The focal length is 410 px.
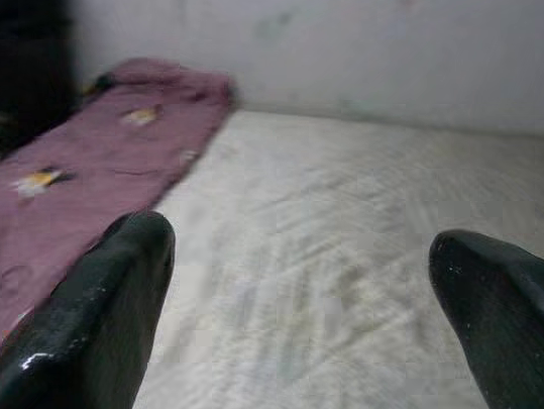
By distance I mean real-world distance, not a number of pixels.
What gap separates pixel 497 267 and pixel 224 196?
88.8cm

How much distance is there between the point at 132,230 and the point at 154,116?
50.36 inches

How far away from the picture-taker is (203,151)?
1159mm

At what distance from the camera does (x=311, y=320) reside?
63.2 centimetres

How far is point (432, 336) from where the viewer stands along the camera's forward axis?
2.016 ft

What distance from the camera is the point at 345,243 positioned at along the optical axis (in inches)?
32.16

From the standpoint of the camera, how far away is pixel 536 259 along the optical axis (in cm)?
7.4

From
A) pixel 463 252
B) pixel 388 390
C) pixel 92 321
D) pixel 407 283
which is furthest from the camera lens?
pixel 407 283

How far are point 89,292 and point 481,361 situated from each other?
2.94 inches

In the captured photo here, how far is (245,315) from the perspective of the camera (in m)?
0.632

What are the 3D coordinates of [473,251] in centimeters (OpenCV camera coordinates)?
(4.1, 1.0, 8.1)

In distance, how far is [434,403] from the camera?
515 mm

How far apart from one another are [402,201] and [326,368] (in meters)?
0.542

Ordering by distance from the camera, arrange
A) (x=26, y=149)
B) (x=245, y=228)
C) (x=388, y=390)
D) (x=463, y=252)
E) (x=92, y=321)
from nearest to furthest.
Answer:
(x=92, y=321)
(x=463, y=252)
(x=388, y=390)
(x=245, y=228)
(x=26, y=149)

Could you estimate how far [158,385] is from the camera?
520 millimetres

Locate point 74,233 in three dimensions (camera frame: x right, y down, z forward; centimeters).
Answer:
(-35.7, 5.3, 74.0)

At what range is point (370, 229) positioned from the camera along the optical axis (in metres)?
0.866

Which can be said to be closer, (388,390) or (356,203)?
(388,390)

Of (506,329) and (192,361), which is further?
(192,361)

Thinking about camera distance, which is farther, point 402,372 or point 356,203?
point 356,203

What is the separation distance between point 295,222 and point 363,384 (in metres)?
0.400

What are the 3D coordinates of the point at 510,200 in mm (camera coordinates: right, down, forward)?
(607, -10, 1028)

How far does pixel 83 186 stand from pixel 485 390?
3.116ft
